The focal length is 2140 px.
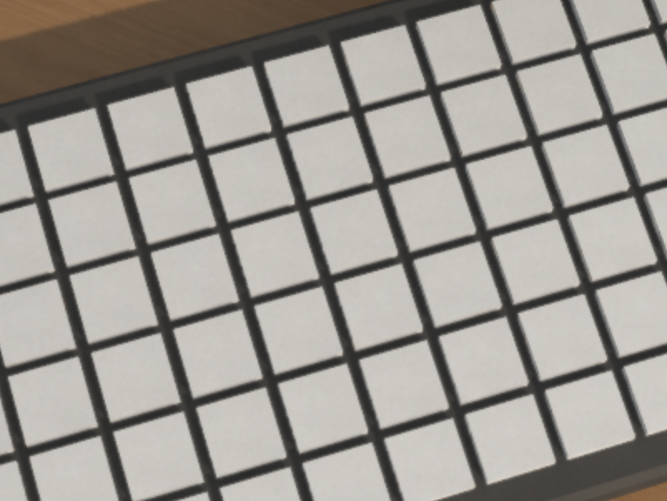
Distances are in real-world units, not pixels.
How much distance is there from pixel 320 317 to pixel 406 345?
0.021m

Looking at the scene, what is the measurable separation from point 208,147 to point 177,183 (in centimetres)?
1.2

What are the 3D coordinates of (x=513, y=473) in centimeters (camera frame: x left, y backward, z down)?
(-4.0, -47.5, 5.0)

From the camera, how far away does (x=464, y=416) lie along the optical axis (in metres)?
0.481

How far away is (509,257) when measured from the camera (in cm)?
49.2

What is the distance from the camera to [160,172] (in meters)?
0.497

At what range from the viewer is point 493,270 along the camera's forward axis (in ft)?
1.620

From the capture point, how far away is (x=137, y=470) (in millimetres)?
474

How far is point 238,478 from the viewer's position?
47.7 centimetres

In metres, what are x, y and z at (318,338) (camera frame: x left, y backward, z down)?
(0.003, -0.485, 0.020)

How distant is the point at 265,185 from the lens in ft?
1.628

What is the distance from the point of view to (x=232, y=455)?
18.73 inches
